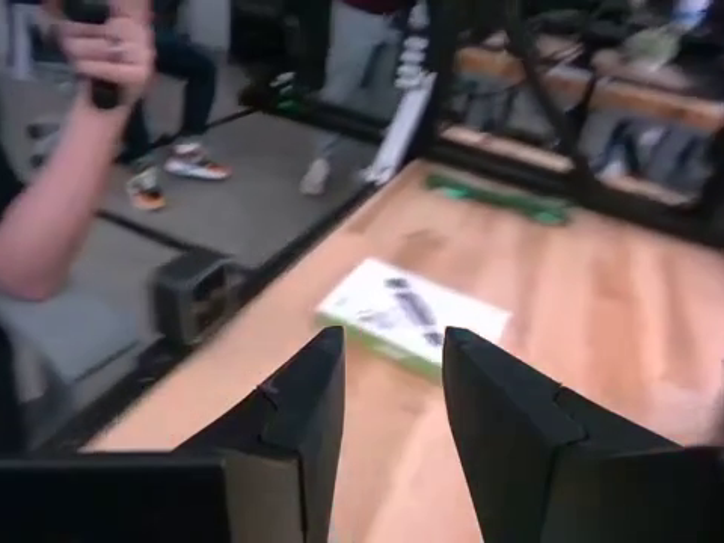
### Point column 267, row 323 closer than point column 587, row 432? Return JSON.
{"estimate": false}

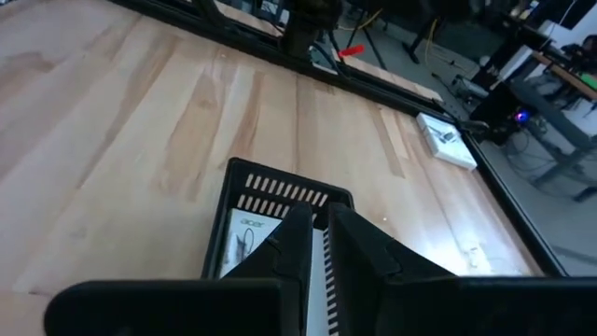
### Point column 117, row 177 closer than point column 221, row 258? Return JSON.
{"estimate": false}

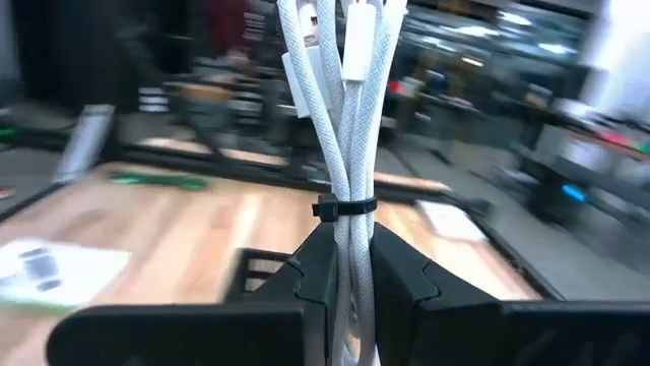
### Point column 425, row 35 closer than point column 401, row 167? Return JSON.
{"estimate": false}

